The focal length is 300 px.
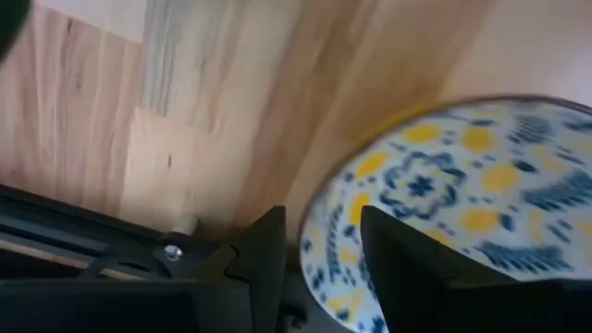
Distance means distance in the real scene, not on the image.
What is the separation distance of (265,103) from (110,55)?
7.0 cm

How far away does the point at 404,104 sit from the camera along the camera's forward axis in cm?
13.8

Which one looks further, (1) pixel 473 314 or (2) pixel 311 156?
(2) pixel 311 156

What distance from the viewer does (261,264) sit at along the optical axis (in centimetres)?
6.6

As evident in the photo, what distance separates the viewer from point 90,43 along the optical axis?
0.126m

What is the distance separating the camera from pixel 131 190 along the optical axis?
0.163 metres

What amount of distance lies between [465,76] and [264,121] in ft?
0.304

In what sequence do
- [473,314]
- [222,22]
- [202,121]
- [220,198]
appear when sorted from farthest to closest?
[220,198], [202,121], [222,22], [473,314]

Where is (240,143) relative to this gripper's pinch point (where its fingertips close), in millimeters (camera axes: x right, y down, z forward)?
(-38, -32, 39)

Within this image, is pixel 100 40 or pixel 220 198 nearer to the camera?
pixel 100 40

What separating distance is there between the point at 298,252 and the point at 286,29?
0.124 meters

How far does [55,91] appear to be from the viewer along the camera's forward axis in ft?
0.448

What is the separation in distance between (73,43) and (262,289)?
0.133 meters

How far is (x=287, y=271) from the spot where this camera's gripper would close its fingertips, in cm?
6.7

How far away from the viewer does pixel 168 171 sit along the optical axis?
6.19 inches

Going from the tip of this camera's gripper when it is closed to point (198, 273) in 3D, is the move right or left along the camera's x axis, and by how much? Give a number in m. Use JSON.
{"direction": "left", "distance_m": 0.030}

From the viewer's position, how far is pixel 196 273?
6.0cm

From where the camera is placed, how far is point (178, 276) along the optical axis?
153mm

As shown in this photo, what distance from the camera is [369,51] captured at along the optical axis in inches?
4.98

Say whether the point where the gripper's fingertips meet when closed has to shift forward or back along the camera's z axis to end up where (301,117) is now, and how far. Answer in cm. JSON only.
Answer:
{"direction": "forward", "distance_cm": 3.2}

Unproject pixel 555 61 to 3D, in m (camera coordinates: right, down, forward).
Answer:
(0.111, -0.046, 0.127)

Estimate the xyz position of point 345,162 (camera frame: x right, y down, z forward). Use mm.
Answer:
(24, -4, 152)

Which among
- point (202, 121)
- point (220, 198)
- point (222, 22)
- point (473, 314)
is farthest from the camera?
point (220, 198)

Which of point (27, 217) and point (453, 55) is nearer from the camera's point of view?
point (453, 55)

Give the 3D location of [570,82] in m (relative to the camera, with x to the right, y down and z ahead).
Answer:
(0.121, -0.039, 0.132)

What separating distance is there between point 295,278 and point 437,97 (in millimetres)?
116

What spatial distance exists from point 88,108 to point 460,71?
0.171m
